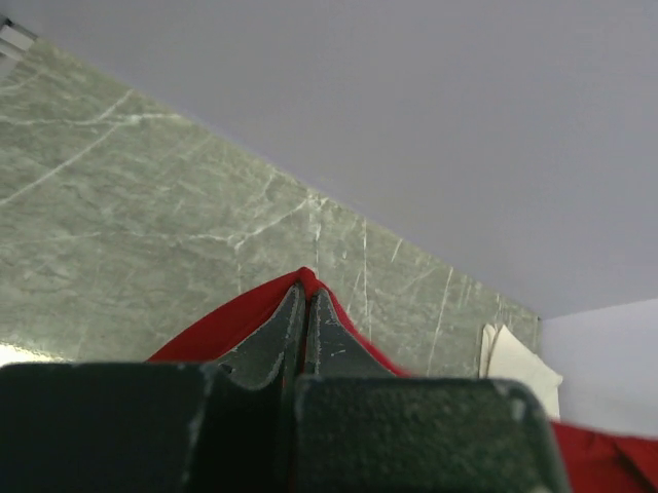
Q1. So how far away from us is the surface at column 642, row 174 in this picture? [inches] Just the number.
A1. 21.3

Q2. depth from camera for the surface at column 522, row 74
[inches] Just the number.
A2. 17.5

Q3. In the actual world, the surface at column 94, row 149 is how far from the surface at column 642, row 174? [inches] Just the number.
A3. 28.2

Q4. The surface at column 525, row 190 is how far from the camera? [inches] Just the number.
A4. 23.9

Q5. I want to know how far the surface at column 546, row 277 is from the camera. [inches] Just the number.
A5. 32.7

